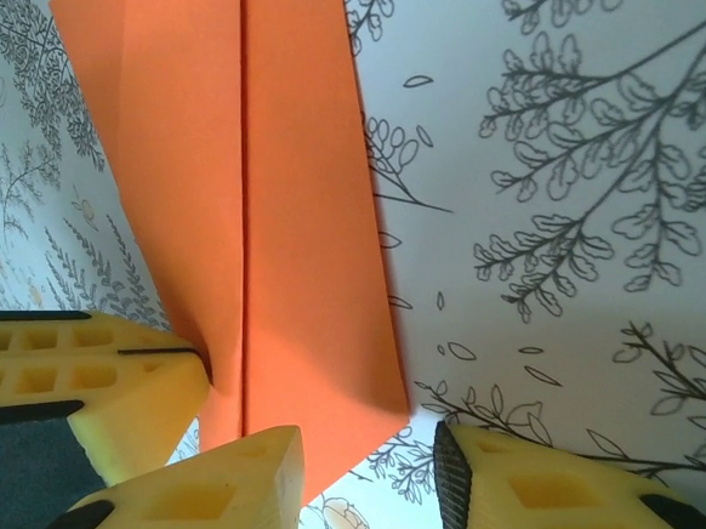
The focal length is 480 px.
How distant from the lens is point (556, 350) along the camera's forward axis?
2.76 inches

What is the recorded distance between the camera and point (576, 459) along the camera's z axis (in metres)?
0.07

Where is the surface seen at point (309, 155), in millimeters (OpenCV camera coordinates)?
(-8, -20, 89)

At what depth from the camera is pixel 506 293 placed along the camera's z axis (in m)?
0.07

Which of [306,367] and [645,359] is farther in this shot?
[306,367]

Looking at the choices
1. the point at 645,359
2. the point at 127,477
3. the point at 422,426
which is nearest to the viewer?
the point at 645,359

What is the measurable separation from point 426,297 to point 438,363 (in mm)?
13

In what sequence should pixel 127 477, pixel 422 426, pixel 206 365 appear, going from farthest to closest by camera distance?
pixel 206 365
pixel 127 477
pixel 422 426

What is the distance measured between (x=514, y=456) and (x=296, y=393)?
0.195ft

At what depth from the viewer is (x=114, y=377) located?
0.13 metres

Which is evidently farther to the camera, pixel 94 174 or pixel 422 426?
pixel 94 174

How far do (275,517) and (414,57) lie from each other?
69 mm

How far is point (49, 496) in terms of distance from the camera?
0.11m

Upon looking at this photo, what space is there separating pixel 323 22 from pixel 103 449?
0.340 feet

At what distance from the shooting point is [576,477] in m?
0.07

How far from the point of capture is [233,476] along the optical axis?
0.07 meters

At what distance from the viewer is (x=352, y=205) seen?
0.283 feet

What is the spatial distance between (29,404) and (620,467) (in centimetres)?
11.8

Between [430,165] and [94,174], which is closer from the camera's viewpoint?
[430,165]

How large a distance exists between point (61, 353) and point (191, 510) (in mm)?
77

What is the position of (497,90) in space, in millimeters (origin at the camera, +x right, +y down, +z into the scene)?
(19, -23, 63)

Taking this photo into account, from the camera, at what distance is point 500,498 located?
0.202 ft

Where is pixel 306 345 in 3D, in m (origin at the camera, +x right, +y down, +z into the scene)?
(-0.011, 0.018, 0.109)
